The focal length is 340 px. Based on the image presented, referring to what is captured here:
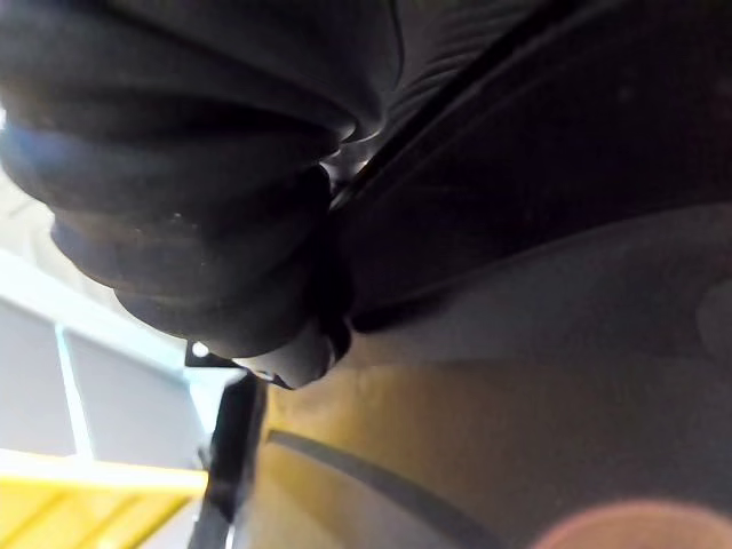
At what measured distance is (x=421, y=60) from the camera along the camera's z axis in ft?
0.202

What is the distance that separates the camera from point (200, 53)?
4.4 cm

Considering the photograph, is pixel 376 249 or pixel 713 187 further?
pixel 376 249

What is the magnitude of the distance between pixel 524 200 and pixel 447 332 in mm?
33

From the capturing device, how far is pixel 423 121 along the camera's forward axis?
7.1 cm

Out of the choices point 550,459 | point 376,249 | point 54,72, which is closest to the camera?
point 54,72

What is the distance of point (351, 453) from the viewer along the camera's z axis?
10.9 centimetres

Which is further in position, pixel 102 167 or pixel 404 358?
pixel 404 358

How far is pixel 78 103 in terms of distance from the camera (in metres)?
0.042

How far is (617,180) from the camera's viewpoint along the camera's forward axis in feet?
0.180

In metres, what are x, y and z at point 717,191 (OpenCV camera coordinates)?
(0.049, -0.013, 0.046)

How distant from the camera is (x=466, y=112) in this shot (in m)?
0.064

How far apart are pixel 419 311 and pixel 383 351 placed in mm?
16

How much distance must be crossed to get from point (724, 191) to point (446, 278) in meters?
0.048

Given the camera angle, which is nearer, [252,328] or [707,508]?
[707,508]

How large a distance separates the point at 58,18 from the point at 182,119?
0.016 meters

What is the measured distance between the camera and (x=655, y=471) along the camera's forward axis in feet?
0.160

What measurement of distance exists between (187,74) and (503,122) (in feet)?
0.166

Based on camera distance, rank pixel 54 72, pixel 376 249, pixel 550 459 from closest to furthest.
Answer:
1. pixel 54 72
2. pixel 550 459
3. pixel 376 249

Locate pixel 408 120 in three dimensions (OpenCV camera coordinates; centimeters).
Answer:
(1.1, -3.5, 7.3)

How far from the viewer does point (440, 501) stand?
3.22 inches

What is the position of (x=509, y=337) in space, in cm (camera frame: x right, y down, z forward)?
(3.1, 1.0, 7.0)

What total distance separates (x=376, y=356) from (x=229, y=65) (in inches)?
2.90
